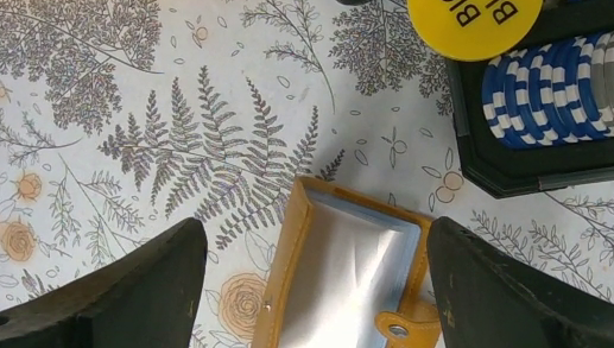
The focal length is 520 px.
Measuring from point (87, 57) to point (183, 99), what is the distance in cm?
7.5

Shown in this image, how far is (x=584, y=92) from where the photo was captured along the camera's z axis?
180 millimetres

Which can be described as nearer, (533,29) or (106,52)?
(533,29)

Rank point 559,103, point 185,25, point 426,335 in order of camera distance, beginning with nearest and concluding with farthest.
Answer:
point 559,103 → point 426,335 → point 185,25

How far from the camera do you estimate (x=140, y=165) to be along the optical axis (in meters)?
0.315

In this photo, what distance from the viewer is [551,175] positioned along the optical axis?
0.193m

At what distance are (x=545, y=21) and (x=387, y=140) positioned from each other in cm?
9.7

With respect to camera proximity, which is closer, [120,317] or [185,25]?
[120,317]

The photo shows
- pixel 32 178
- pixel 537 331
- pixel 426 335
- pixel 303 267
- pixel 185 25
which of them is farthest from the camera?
pixel 32 178

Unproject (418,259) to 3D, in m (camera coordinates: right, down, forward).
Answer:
(0.056, 0.043, 0.259)

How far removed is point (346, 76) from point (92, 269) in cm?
20.4

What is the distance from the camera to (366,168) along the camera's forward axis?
0.269m

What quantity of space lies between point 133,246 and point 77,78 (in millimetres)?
112

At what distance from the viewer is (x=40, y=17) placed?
0.335 metres

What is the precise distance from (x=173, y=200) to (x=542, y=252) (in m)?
0.204

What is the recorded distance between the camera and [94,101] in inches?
12.75

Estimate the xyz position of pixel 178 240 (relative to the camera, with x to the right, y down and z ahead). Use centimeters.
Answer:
(-3.1, 1.6, 12.3)

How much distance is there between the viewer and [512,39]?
189 mm

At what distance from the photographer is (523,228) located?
24.5 cm

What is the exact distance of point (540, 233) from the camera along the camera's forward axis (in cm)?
24.3

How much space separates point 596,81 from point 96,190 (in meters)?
0.282

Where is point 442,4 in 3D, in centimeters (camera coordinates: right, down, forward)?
(5.2, -6.5, 19.5)

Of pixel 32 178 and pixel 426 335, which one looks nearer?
pixel 426 335
